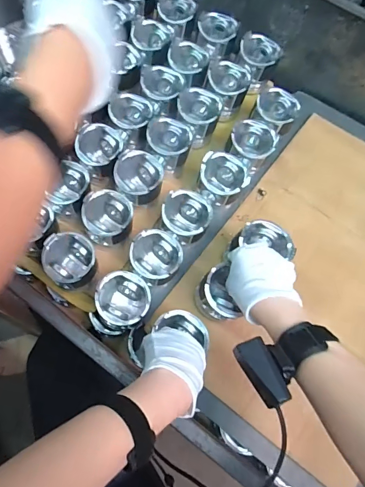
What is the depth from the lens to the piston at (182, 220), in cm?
64.7
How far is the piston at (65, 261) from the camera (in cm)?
61.7
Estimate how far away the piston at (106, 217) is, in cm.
64.4
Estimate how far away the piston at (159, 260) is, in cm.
62.4
